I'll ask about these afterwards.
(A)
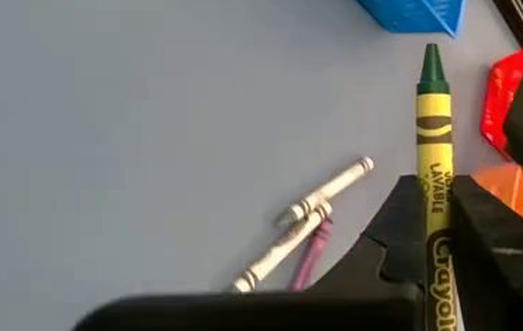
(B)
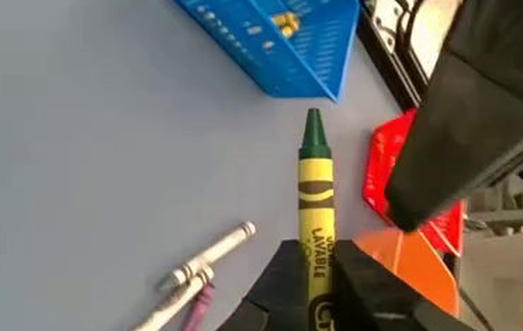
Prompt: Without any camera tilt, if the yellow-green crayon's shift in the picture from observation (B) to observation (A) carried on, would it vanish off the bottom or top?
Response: Top.

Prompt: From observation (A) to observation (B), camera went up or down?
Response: Up.

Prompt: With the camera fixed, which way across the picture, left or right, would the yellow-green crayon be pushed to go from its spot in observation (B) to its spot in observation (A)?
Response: Right.

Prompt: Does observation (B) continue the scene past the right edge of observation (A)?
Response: Yes.

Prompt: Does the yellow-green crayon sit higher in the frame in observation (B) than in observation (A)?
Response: No.

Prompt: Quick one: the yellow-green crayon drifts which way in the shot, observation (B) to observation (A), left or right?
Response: Right.

